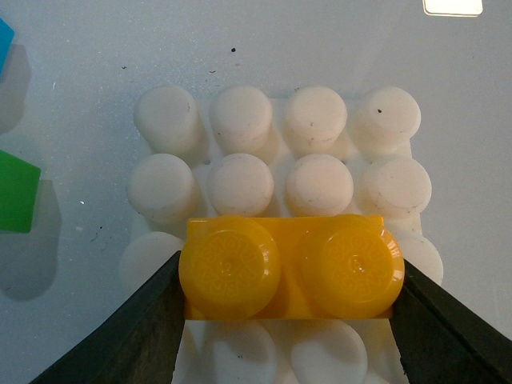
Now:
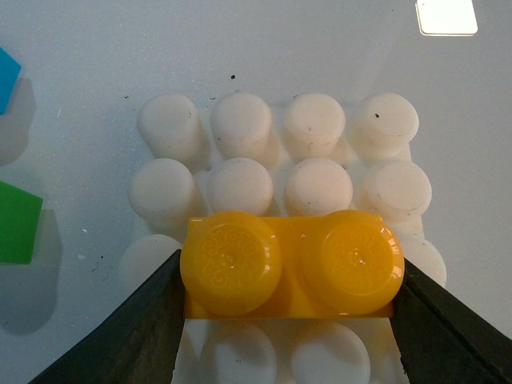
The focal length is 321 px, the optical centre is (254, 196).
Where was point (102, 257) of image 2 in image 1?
[100, 228]
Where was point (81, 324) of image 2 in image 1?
[80, 292]
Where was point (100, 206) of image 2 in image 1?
[98, 177]
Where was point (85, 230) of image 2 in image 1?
[83, 201]
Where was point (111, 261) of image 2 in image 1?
[110, 232]
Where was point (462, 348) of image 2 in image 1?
on the gripper
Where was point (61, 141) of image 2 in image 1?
[58, 111]
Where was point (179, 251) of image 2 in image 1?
on the gripper
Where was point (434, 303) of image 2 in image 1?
on the gripper
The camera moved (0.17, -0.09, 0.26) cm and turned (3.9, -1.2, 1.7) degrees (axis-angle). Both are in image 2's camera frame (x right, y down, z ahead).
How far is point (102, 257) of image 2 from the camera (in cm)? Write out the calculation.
In image 1: (100, 228)
Lens distortion: small
With the camera's turn undone = (100, 228) rotated by (-3.9, 1.2, -1.7) degrees = (108, 254)
Disparity in x = 108 - 102 = 6 px, too small to triangulate
Depth by eye ≈ 13.9 cm
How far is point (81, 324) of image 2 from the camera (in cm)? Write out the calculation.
In image 1: (80, 292)
Lens distortion: small
With the camera's turn undone = (80, 292) rotated by (-3.9, 1.2, -1.7) degrees = (88, 320)
Disparity in x = 88 - 81 = 7 px, too small to triangulate
Depth by eye ≈ 13.2 cm
